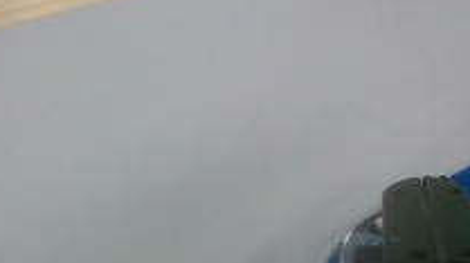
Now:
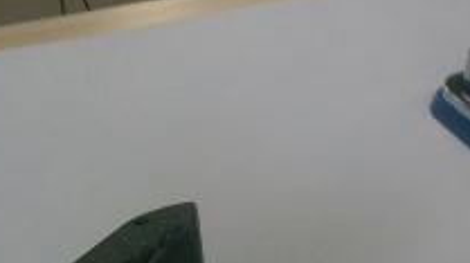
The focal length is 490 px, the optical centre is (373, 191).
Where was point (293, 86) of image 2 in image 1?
[40, 259]
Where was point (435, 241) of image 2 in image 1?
out of view
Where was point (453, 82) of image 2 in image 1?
[359, 251]
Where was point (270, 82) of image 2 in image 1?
out of view
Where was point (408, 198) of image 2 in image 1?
out of view
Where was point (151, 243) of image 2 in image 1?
on the gripper
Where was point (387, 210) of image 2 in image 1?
out of view
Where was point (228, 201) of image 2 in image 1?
out of view
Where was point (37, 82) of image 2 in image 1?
out of view
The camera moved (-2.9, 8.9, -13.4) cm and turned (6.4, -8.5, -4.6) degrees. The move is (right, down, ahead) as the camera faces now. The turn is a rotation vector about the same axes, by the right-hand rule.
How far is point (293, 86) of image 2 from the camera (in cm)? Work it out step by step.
Same point in image 1: (40, 259)
Lens distortion: small
Corrected for the turn = (40, 259) rotated by (-6.4, 8.5, 4.6) degrees = (126, 285)
Disparity in y = 285 - 86 = 199 px
Pixels from centre = 285 - 191 = 94 px
Depth = (focal length * move down - pixels from centre * move ahead) / disparity = (490 * 8.9 - 94 * (-13.4)) / 199 = (4361 - (-1259.6)) / 199 = 5620.6 / 199 = 28.2 cm
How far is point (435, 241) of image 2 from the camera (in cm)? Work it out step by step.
Same point in image 1: out of view, so can't triangulate
Depth by eye: about 19.7 cm
